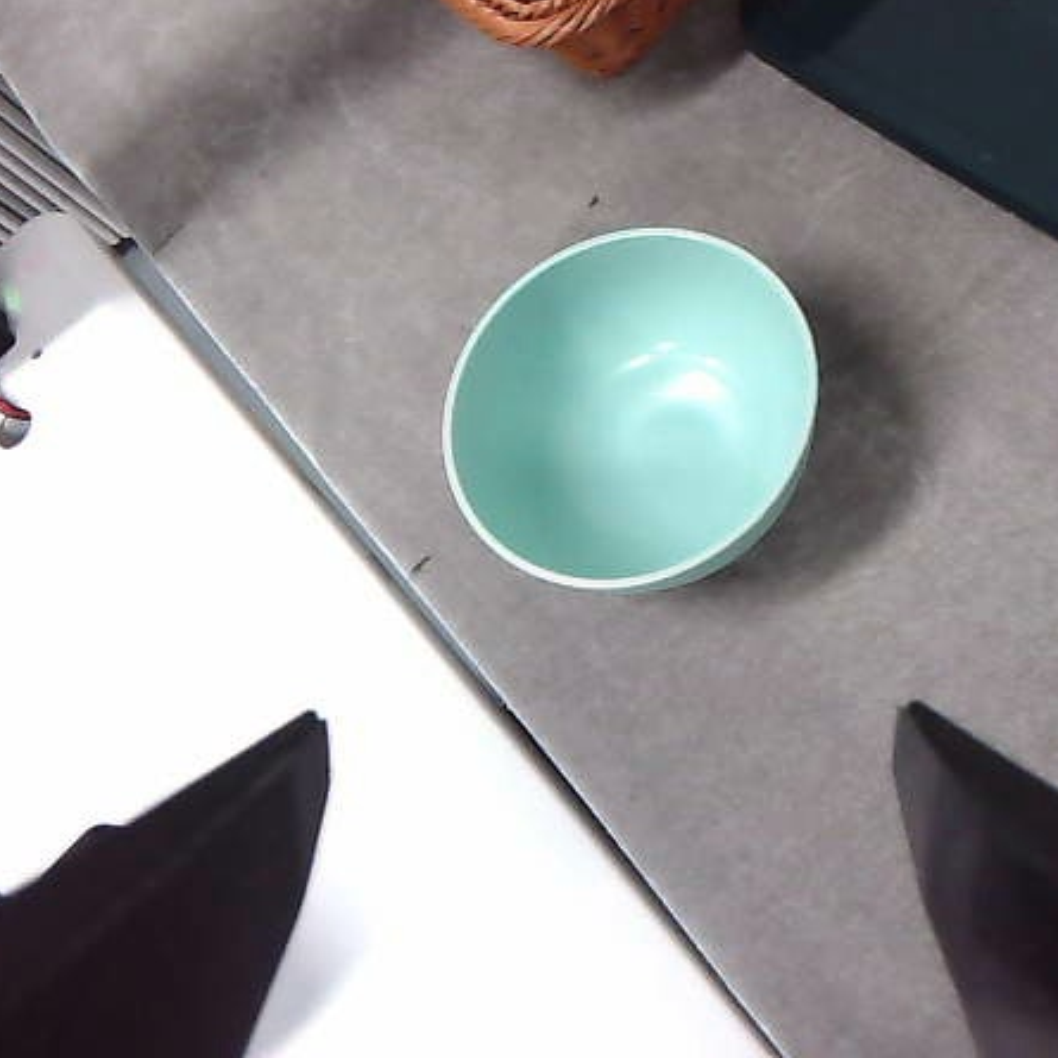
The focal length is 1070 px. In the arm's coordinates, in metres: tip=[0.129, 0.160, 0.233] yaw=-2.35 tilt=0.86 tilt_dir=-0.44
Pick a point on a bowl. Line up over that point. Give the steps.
Bowl: pixel (633, 410)
Going straight down, the gripper lands at: (880, 884)
Offset right in the picture: about -0.068 m
Offset up in the picture: about 0.157 m
Picture right, in the arm's axes = (cos(yaw), sin(yaw)) = (cos(-2.35), sin(-2.35)) = (-0.703, -0.711)
Picture up, in the arm's axes = (-sin(yaw), cos(yaw)) = (0.711, -0.703)
Move = offset right * picture right + offset up * picture up = -0.068 * (-0.703, -0.711) + 0.157 * (0.711, -0.703) = (0.159, -0.062) m
New position = tip + move = (0.129, 0.160) + (0.159, -0.062) = (0.288, 0.098) m
Length of the move = sqrt(0.159^2 + (-0.062)^2) = 0.171 m
Lined up already (within 0.02 m)? 0.171 >= 0.02, so no
